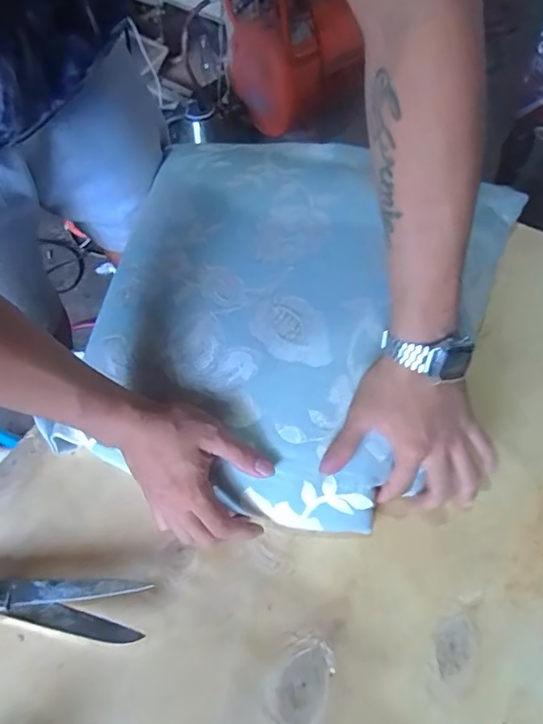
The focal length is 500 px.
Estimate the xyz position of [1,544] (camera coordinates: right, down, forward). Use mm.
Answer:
(-242, 164, 447)

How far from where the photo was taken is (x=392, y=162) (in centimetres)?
32.1

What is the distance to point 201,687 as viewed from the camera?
0.379 m

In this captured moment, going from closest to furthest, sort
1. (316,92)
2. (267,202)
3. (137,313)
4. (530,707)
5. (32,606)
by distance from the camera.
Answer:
(530,707), (32,606), (137,313), (267,202), (316,92)

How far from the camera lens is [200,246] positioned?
0.498m

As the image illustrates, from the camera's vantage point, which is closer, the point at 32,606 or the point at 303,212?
the point at 32,606

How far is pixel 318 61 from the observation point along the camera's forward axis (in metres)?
1.335

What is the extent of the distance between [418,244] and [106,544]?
0.361 metres

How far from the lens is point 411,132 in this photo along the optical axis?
304 mm

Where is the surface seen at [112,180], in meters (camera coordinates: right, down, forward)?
(-0.182, -0.208, 0.572)

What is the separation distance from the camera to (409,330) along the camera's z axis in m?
0.364

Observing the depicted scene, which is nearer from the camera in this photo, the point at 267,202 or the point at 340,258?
the point at 340,258

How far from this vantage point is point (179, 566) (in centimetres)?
42.3

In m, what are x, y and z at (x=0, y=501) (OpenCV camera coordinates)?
(-0.252, 0.130, 0.463)

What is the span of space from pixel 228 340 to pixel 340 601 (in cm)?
23.6

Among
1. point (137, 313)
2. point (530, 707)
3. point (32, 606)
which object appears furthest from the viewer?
point (137, 313)

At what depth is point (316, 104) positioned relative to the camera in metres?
1.382

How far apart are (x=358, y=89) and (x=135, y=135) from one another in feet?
3.123

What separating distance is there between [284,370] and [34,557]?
11.03 inches

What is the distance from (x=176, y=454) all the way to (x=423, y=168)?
0.265 m

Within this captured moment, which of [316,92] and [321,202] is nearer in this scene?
[321,202]

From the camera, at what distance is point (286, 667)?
381 millimetres

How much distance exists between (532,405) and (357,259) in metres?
0.219
